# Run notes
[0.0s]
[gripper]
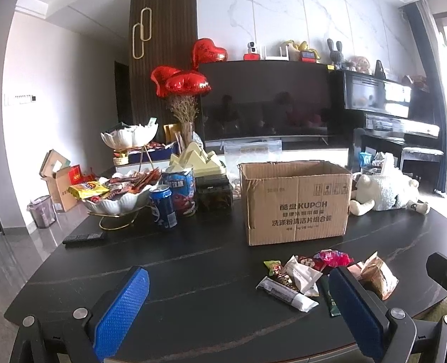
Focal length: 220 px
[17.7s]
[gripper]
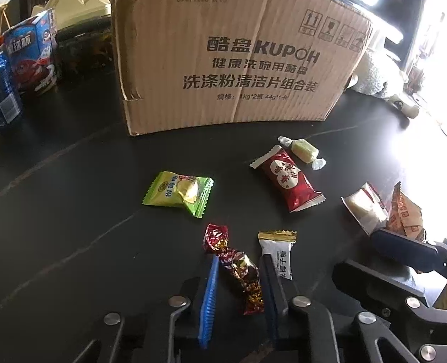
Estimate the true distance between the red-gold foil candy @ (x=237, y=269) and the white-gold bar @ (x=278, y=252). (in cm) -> 3
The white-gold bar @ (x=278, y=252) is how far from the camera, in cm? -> 13
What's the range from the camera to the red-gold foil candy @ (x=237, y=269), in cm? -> 12
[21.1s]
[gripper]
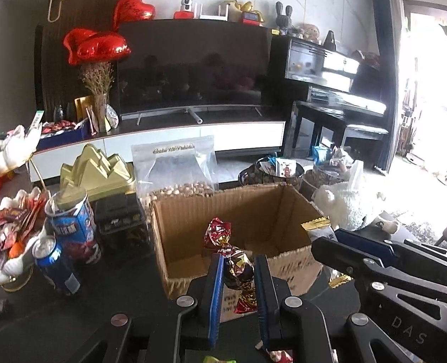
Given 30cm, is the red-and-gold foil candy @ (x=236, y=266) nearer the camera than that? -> yes
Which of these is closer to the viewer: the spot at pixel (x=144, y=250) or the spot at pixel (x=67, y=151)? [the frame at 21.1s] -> spot at pixel (x=144, y=250)
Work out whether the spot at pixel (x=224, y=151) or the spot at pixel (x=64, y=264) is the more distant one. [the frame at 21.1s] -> spot at pixel (x=224, y=151)
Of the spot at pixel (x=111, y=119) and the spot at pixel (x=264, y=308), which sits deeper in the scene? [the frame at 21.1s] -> spot at pixel (x=111, y=119)
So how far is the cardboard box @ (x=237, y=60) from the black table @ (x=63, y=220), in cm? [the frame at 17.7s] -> 18
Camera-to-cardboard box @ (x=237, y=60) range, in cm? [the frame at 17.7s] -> 16
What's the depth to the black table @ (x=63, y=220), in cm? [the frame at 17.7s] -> 13
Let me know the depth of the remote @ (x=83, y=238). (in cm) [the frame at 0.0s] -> 52
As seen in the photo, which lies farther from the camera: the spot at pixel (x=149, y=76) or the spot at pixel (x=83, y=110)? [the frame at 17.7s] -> spot at pixel (x=83, y=110)
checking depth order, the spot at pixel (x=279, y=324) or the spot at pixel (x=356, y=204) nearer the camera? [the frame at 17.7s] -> spot at pixel (x=279, y=324)
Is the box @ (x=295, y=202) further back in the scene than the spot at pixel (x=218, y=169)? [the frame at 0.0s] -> no
